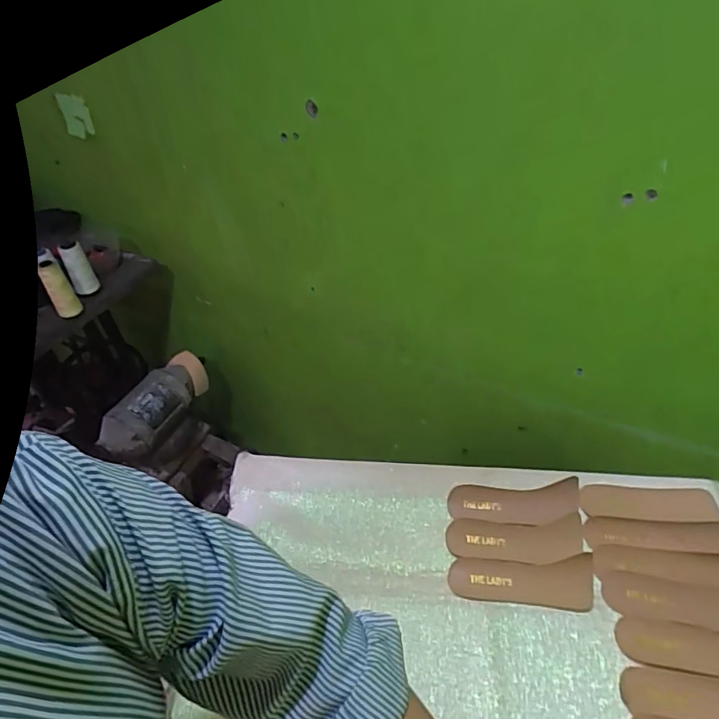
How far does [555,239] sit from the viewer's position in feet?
2.326

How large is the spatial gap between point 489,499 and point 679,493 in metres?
0.216

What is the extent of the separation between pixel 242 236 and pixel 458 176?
50.4 centimetres

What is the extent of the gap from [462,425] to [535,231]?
1.498ft

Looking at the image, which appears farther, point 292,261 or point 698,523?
point 292,261

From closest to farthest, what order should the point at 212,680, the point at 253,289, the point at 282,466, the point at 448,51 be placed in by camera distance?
the point at 212,680 → the point at 448,51 → the point at 282,466 → the point at 253,289

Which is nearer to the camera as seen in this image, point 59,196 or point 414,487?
point 414,487

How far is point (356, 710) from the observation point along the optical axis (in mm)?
329

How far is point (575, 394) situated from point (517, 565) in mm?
392

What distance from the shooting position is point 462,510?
61.1 centimetres

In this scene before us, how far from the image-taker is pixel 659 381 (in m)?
0.764

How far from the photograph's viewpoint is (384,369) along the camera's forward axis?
1095mm

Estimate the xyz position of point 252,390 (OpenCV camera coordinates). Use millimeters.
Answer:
(-282, 82, 1331)

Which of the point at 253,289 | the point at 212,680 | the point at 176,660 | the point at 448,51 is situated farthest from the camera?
the point at 253,289

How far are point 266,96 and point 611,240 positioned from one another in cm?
57.2

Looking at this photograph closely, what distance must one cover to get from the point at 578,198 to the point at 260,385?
35.17 inches

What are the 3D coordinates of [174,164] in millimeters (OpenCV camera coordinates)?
(-369, -389, 1011)

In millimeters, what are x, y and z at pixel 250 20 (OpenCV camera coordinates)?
(-157, -488, 728)

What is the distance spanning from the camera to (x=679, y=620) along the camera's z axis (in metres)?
0.509

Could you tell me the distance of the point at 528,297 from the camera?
814 mm

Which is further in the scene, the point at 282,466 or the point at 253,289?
the point at 253,289

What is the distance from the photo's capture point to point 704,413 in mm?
751

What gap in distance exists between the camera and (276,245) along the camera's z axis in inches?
39.60
